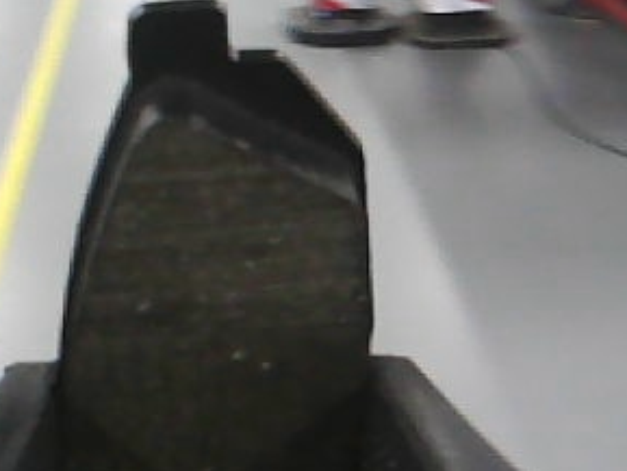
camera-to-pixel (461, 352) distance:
203 cm
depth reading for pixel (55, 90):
317 cm
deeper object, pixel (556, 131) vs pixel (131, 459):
pixel (556, 131)
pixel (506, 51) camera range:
360 cm
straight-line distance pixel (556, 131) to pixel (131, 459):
297 cm
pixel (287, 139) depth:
12 cm
